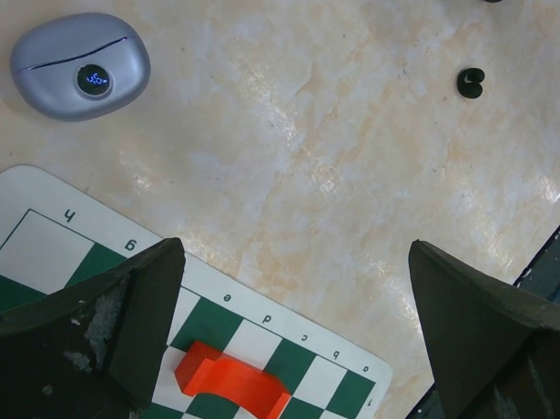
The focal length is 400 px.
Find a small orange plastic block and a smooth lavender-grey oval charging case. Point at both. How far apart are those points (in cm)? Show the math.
Small orange plastic block: pixel (232, 383), depth ≈ 26.7 cm
Smooth lavender-grey oval charging case: pixel (79, 66), depth ≈ 18.6 cm
Difference across the image ≈ 19.8 cm
Depth difference = 26.7 - 18.6 = 8.1 cm
Total distance = √(difference across the image² + depth difference²) = √(19.8² + 8.1²) = 21.4 cm
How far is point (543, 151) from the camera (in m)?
0.410
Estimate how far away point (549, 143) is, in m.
0.412
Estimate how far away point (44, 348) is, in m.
0.069
